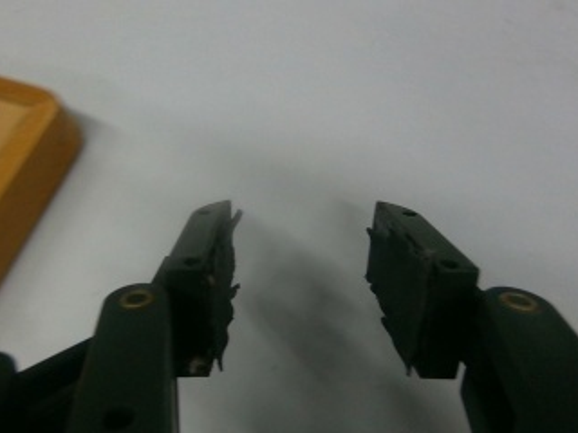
the spot at 342,172 depth value: 13.9cm
which farther the spot at 342,322 or the spot at 268,139: the spot at 268,139
depth of the spot at 463,201: 13.6cm
the spot at 17,289 distance to camera: 11.6cm
depth to the spot at 60,148: 12.9cm
the spot at 8,285 depth: 11.6cm
